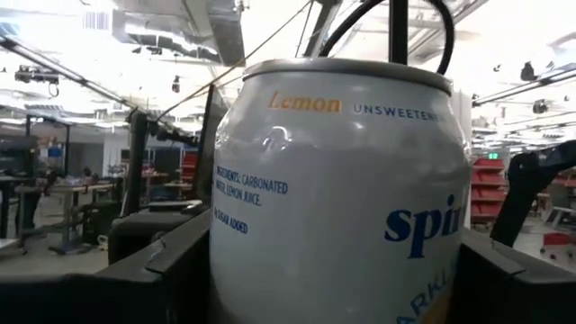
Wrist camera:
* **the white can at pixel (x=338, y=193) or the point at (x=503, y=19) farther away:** point at (x=503, y=19)
